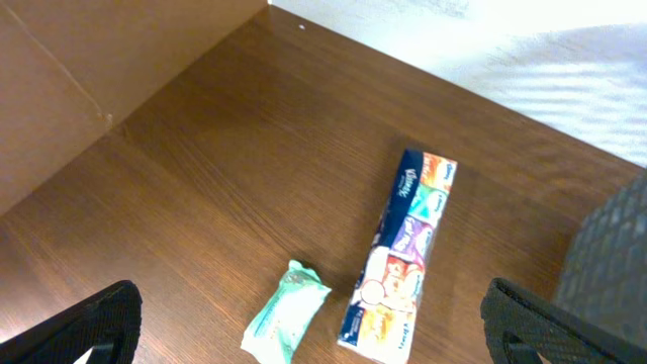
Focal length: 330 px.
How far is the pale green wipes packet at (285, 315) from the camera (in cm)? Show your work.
Actual size ≈ 5.5 cm
Opposite edges: (266, 305), (307, 327)
Apparent size = √((307 - 266)² + (327 - 305)²) = 47 px
Depth = focal length × actual size / apparent size = 330 × 5.5 / 47 = 38.6 cm
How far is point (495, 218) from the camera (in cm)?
46.4
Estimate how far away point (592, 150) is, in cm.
51.4
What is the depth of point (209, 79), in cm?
62.0
